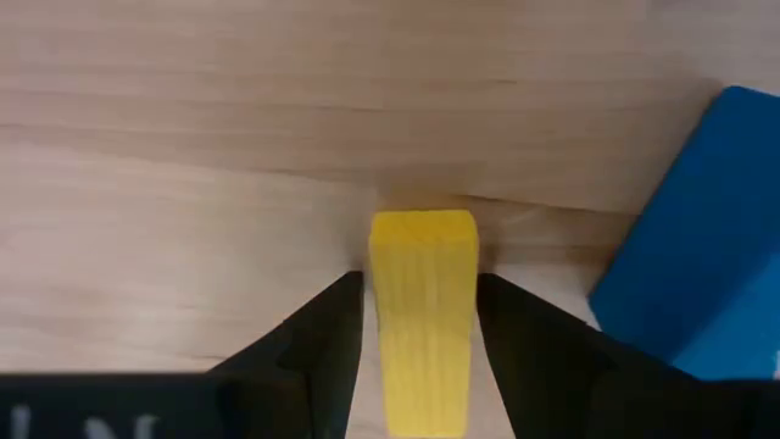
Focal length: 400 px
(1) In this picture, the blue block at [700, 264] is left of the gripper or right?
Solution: right
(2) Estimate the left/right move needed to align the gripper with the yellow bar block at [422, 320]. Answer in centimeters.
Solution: left by 0.3
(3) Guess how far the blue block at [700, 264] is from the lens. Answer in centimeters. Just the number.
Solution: 7.8
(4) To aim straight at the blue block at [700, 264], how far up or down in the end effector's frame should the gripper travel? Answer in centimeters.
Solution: up by 2.0
